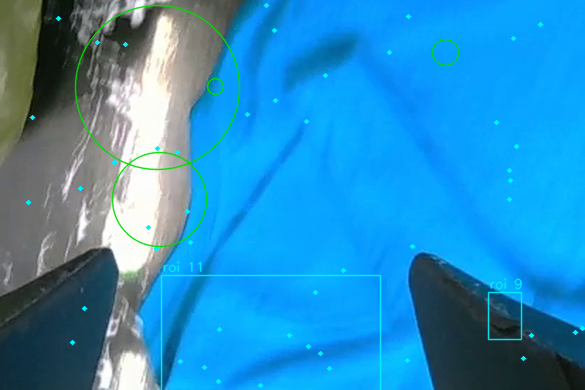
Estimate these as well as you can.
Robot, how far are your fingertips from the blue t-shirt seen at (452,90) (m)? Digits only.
0.166

